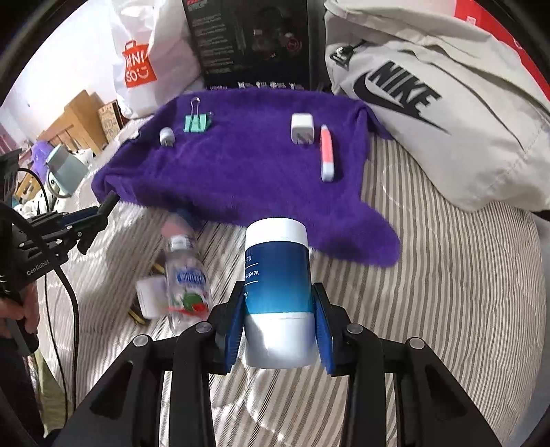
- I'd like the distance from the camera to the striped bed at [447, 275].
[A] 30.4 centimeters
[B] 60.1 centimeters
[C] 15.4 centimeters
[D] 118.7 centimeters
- [C] 15.4 centimeters
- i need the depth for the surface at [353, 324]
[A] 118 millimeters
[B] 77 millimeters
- [B] 77 millimeters
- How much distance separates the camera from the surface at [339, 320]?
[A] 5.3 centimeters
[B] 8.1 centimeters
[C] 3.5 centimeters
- [B] 8.1 centimeters
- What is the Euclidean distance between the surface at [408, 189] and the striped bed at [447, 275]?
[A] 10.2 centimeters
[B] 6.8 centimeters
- [A] 10.2 centimeters
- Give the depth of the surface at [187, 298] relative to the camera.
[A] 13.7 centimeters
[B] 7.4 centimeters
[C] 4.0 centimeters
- [A] 13.7 centimeters
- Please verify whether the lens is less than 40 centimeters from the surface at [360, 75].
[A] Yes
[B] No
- [A] Yes
